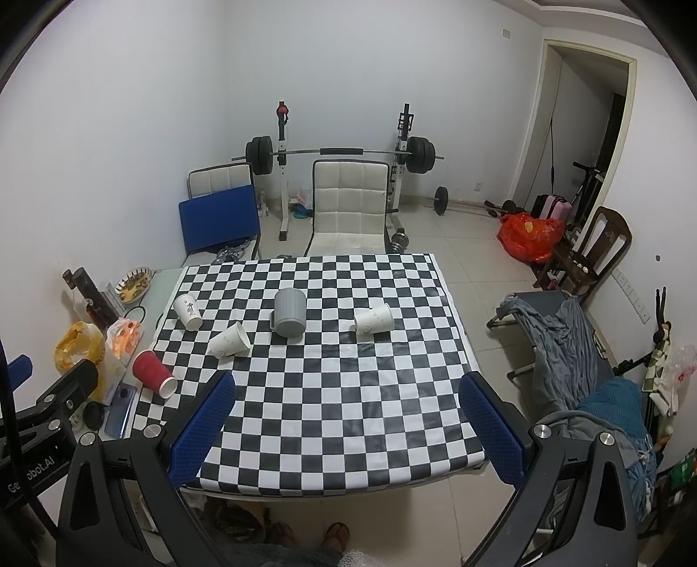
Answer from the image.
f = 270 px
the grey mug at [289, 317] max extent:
5.1 inches.
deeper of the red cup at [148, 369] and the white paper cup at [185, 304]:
The white paper cup.
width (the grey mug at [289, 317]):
3.4 inches.
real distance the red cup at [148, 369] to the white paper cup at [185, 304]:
8.8 inches.
